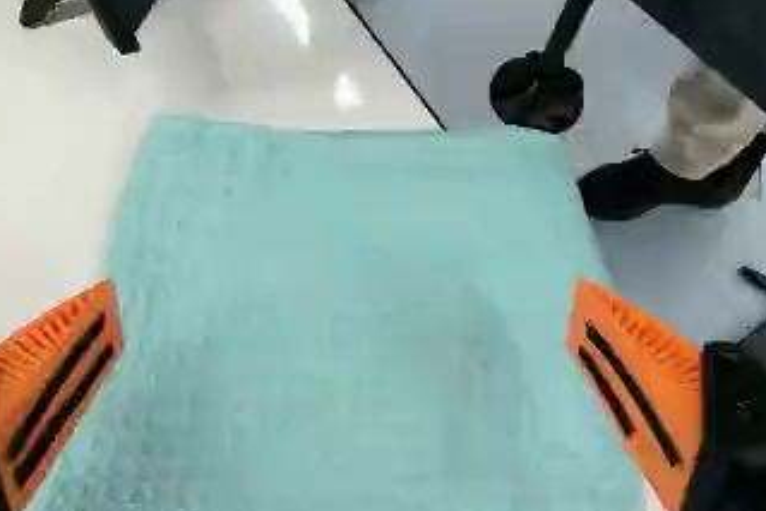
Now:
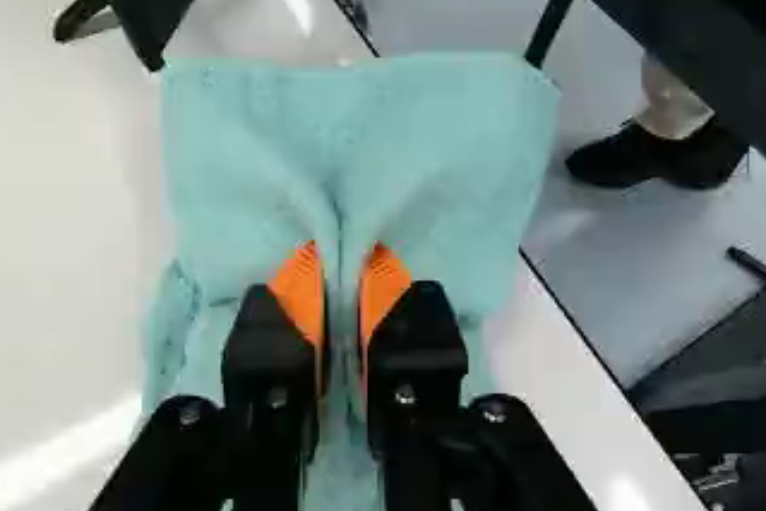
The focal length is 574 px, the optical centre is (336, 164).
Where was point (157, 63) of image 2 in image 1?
[128, 44]
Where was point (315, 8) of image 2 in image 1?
[312, 4]
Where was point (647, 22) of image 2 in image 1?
[685, 9]
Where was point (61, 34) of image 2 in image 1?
[27, 19]
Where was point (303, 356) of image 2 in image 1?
moved
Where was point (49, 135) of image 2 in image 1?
[8, 129]
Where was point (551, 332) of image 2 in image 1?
hidden
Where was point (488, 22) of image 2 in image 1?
[491, 35]
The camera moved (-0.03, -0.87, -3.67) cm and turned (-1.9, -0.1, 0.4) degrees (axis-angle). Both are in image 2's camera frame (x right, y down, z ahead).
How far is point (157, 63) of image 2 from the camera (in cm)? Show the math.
Match in image 1: (128, 44)
Lens distortion: small
Corrected for the turn = (128, 44) rotated by (1.9, 0.1, -0.4) degrees = (127, 26)
Disparity in y = 26 - 63 = -37 px
Pixels from centre = 26 - 164 = -138 px
Depth = (focal length * move down - pixels from centre * move ahead) / disparity = (574 * (-0.87) - (-138) * (-3.67)) / (-37) = (-499.38 - 506.46) / (-37) = -1005.84 / (-37) = 27.2 cm
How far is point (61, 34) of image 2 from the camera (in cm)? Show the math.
Match in image 1: (27, 19)
Lens distortion: small
Corrected for the turn = (27, 19) rotated by (1.9, 0.1, -0.4) degrees = (24, 1)
Disparity in x = 24 - 61 = -37 px
Pixels from centre = 24 - 336 = -312 px
Depth = (focal length * move right - pixels from centre * move ahead) / disparity = (574 * (-0.03) - (-312) * (-3.67)) / (-37) = (-17.22 - 1145.04) / (-37) = -1162.26 / (-37) = 31.4 cm
